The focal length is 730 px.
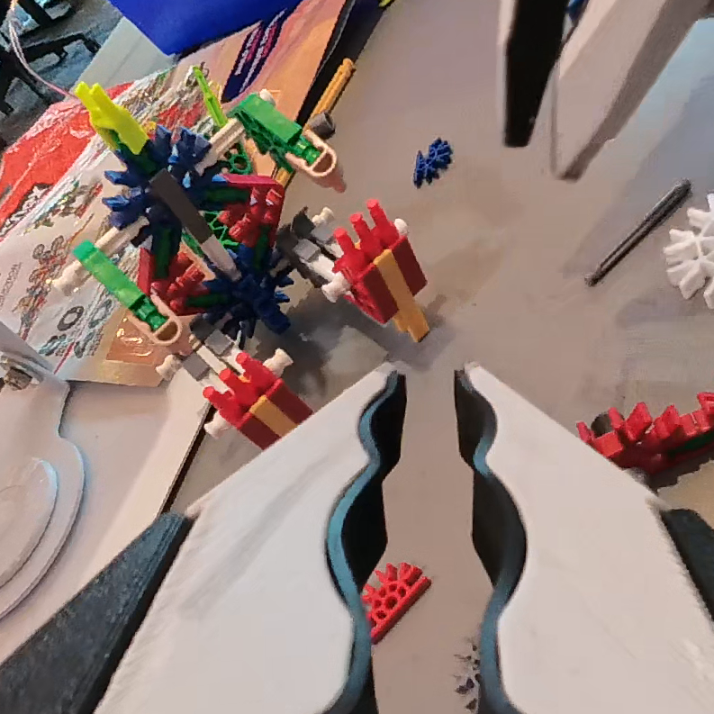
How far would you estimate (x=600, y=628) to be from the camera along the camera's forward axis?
72 mm

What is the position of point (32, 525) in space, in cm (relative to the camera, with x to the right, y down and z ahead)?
(-12.3, 6.8, 29.3)

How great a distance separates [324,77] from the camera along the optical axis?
402mm

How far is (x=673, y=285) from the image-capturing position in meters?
0.20

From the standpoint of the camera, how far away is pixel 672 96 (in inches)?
9.45

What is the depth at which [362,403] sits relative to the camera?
119mm

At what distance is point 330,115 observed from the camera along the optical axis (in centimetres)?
36.0

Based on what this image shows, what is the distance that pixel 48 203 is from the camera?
0.50m

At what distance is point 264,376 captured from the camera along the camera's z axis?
0.21 metres

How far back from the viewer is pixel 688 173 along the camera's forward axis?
21.7 cm
